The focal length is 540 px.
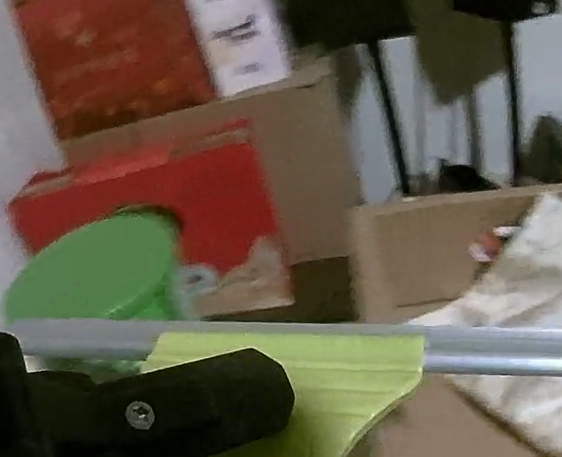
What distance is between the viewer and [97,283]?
10.00 inches

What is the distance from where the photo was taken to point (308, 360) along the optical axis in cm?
12.6

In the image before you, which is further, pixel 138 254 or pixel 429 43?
pixel 429 43

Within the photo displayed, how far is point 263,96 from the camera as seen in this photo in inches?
25.69

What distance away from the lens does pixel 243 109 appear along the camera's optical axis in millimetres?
661

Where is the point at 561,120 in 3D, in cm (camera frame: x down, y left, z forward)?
(-22.9, -53.3, 91.4)

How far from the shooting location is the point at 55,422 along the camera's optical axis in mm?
64

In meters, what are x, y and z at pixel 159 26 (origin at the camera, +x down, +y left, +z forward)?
(-0.260, 0.145, 0.630)

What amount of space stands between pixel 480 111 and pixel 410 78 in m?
0.159

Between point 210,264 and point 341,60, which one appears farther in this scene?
point 341,60

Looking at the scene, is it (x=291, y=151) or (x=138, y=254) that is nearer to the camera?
(x=138, y=254)

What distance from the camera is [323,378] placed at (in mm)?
120

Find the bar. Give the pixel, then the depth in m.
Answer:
(553, 352), 0.131 m

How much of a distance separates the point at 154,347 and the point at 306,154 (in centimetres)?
55.5

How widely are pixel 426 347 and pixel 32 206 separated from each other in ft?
2.050

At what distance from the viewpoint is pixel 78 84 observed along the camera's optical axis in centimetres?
66.3

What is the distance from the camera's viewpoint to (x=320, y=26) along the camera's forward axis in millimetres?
723

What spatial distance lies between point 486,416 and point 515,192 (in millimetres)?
152
